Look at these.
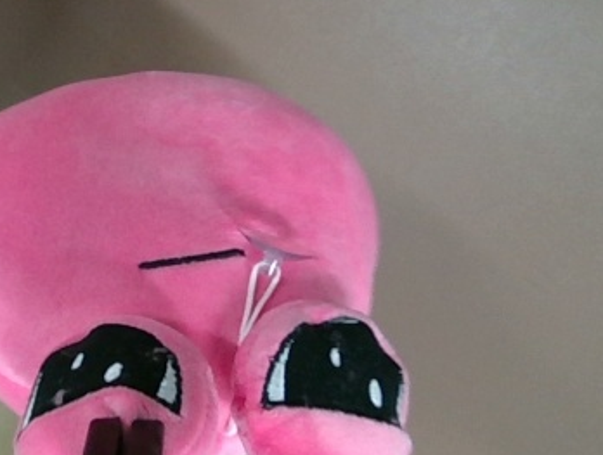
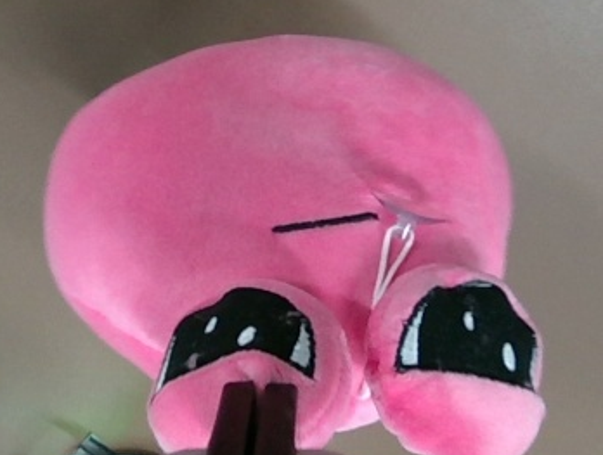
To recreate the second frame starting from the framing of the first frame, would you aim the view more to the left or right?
left
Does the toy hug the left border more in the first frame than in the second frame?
yes
